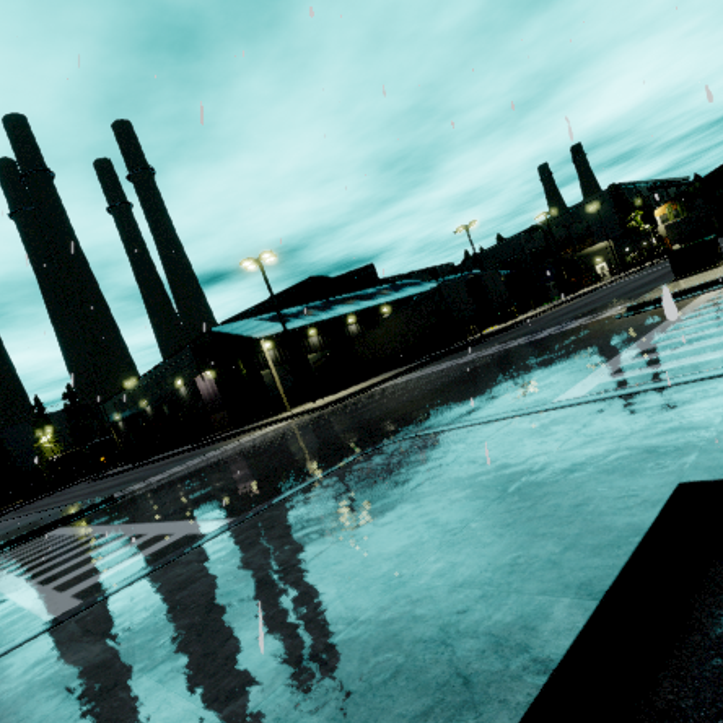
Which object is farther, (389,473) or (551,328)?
(551,328)

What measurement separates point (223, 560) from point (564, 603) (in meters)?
3.71

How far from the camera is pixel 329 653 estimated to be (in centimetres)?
264

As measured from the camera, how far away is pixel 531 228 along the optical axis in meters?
77.6

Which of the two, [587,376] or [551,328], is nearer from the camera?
[587,376]

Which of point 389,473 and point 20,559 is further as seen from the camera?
point 20,559

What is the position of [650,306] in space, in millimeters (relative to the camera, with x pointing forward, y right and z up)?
(16083, 8740, 1585)

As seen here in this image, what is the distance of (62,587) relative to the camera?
26.4ft

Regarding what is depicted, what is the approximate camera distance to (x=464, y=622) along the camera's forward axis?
2477 mm

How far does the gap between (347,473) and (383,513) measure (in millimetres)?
2505

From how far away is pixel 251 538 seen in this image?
5.59 m

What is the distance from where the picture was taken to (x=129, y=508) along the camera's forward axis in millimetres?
15667

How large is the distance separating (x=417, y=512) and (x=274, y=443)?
15.2 metres

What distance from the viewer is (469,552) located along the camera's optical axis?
3229 mm

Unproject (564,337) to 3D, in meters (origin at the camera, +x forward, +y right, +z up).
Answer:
(17.42, 6.68, 0.71)

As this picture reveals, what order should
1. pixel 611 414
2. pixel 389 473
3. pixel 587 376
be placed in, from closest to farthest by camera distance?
pixel 611 414 < pixel 389 473 < pixel 587 376

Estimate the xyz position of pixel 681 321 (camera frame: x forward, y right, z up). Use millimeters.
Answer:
(11331, 6820, 804)

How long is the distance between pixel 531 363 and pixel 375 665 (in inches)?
484

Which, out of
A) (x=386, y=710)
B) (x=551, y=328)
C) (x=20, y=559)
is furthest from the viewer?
(x=551, y=328)

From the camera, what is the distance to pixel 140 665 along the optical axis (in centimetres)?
335

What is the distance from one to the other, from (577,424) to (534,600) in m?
3.17

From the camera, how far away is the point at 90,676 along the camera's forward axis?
137 inches

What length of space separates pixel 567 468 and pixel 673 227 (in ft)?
264
